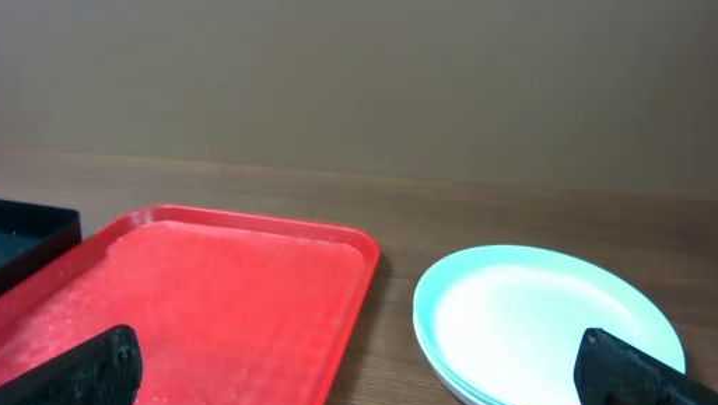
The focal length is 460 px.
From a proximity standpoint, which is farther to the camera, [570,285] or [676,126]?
[676,126]

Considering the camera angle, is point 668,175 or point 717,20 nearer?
point 717,20

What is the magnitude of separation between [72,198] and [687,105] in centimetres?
76.0

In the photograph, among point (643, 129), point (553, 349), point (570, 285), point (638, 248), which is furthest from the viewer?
point (643, 129)

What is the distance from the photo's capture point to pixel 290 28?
22.42 inches

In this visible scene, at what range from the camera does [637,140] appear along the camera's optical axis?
0.542 meters

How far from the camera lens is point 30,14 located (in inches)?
25.27

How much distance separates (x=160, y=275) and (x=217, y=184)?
20.8 centimetres

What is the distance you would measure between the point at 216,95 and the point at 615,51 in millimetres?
510

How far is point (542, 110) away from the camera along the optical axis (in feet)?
1.803

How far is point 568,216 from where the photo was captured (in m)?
0.526

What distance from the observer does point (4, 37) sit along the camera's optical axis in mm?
669

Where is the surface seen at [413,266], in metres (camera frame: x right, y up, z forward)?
(0.053, -0.062, 0.443)

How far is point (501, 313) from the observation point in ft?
1.224

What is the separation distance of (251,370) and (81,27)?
0.576 metres

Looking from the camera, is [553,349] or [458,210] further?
[458,210]

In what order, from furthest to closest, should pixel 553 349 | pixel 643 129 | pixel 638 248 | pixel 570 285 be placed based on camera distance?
pixel 643 129 > pixel 638 248 > pixel 570 285 > pixel 553 349

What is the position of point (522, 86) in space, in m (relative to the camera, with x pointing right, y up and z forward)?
(0.198, 0.140, 0.541)

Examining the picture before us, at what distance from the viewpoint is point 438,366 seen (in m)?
0.311

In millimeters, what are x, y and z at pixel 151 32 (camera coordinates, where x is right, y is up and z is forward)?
(-286, 234, 613)

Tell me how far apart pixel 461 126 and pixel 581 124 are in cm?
14.4

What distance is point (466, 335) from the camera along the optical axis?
352 mm

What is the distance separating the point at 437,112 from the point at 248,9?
0.906 ft
